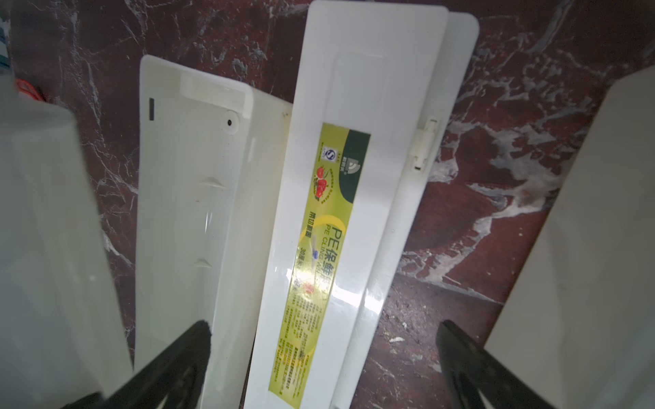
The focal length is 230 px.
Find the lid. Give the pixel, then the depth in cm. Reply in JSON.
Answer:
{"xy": [358, 106], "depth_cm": 12.9}

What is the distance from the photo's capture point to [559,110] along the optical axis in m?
0.121

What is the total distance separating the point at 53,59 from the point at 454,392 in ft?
1.664

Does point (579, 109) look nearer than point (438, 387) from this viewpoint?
Yes

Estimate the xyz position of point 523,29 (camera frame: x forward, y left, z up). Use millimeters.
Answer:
(121, -107, 85)

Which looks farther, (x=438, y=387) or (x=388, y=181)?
(x=438, y=387)

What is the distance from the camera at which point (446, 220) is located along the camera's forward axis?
0.499 ft

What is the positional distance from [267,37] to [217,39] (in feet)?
0.165

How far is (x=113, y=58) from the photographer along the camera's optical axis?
0.250m

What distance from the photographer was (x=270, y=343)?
0.616ft

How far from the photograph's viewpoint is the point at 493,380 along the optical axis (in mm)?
65

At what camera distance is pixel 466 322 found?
158mm

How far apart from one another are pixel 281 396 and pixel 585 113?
0.270 m

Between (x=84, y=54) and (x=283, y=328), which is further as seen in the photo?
(x=84, y=54)

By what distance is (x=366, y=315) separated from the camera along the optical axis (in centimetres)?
16.2

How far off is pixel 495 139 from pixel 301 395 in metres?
0.223

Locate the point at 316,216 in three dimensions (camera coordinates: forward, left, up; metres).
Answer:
(0.152, 0.004, -0.010)

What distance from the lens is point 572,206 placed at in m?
0.123
